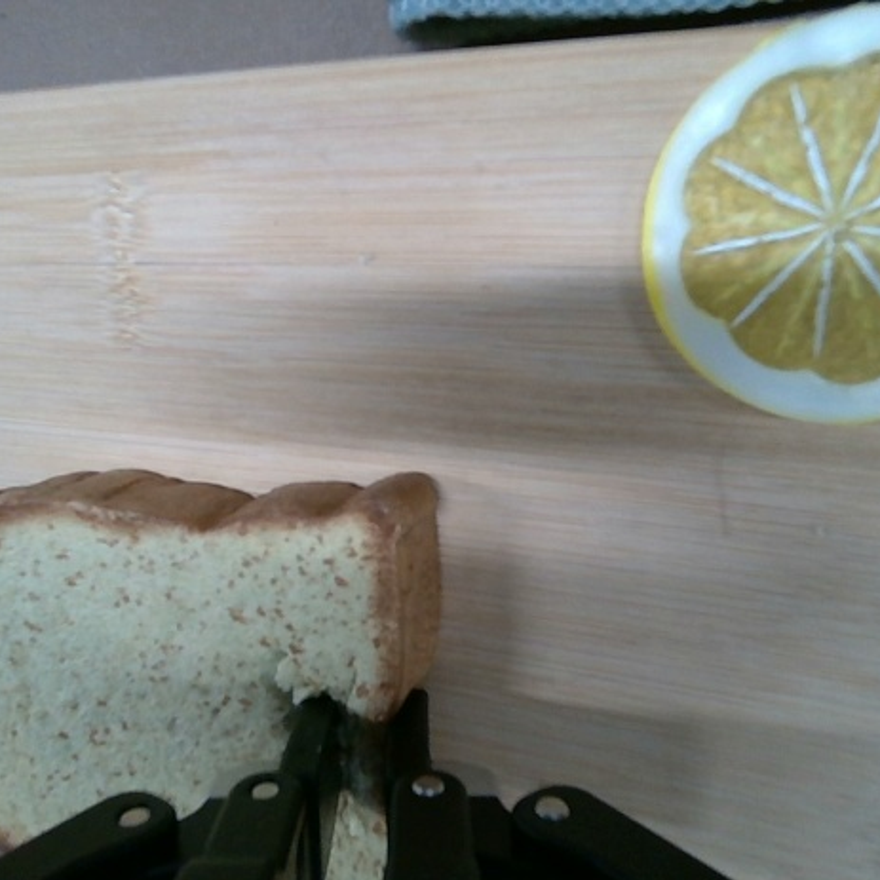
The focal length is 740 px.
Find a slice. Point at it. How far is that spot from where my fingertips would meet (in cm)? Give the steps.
Where the fingertips would meet: pixel (366, 727), depth: about 16.4 cm
Slice: pixel (116, 628), depth: about 16.0 cm
Ahead = object depth - fingertip depth = 16.0 - 16.4 = -0.4 cm
Right of the fingertips: about -5.4 cm
Down from the fingertips: about -2.3 cm
Distance = sqrt(ahead^2 + right^2 + down^2) = sqrt((-0.4)^2 + (-5.4)^2 + (-2.3)^2) = 5.9 cm
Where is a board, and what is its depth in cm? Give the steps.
Position in the image: (728, 618)
Opposite edges: (428, 53), (490, 771)
Size in the image = sqrt((490 - 428)^2 + (771 - 53)^2) = 721 px
Actual size: about 14.2 cm
Depth = focal length * actual size / size in the image = 740 * 14.2 / 721 = 14.6 cm
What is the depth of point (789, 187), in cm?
10.9
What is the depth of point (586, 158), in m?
0.121
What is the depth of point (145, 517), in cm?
15.1
